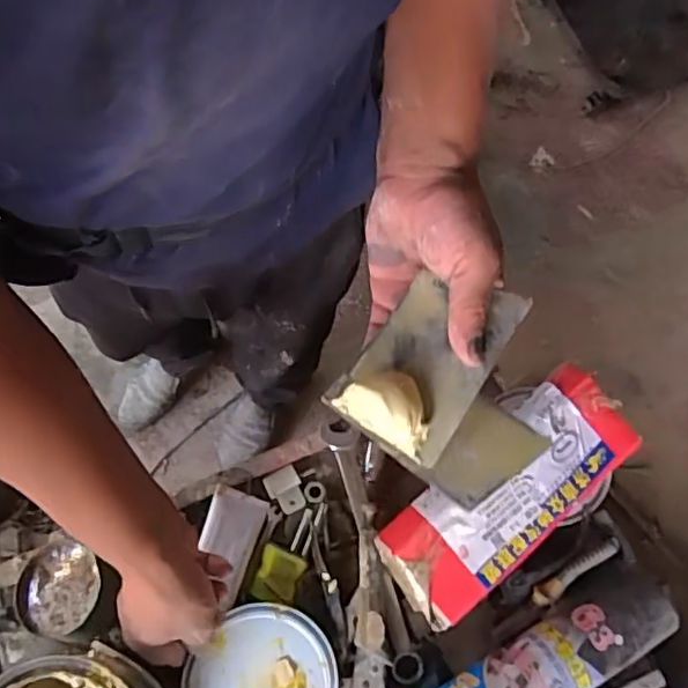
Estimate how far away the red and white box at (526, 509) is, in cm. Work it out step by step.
Edges: (403, 593), (611, 400)
Actual size ≈ 26.7 cm
Apparent size = √((611 − 403)² + (593 − 400)²) = 284 px
Focal length ≈ 670 px
Depth = focal length × actual size / apparent size = 670 × 26.7 / 284 = 63.0 cm
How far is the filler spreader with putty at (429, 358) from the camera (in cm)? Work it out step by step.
Edges: (513, 293), (409, 463)
Actual size ≈ 12.9 cm
Apparent size = √((513 − 409)² + (463 − 293)²) = 199 px
Depth = focal length × actual size / apparent size = 670 × 12.9 / 199 = 43.4 cm
